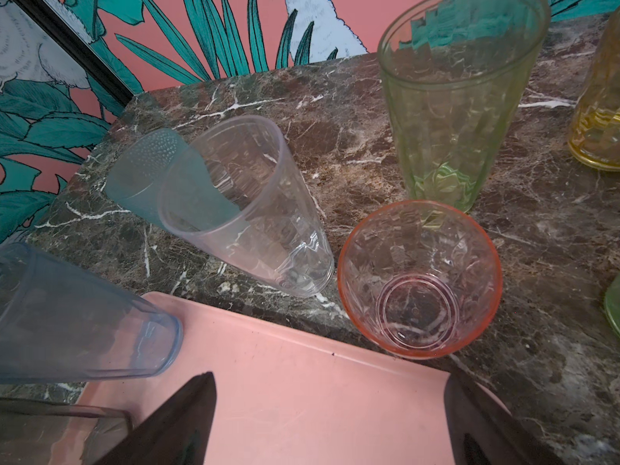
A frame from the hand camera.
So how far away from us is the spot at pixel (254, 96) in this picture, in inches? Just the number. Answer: 18
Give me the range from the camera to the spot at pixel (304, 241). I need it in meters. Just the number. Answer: 0.18
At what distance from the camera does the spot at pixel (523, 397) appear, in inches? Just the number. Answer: 6
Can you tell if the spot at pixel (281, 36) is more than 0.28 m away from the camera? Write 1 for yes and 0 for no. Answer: 1
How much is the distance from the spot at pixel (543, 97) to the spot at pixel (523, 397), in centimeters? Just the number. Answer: 27
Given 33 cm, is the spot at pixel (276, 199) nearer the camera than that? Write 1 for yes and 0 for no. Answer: 1
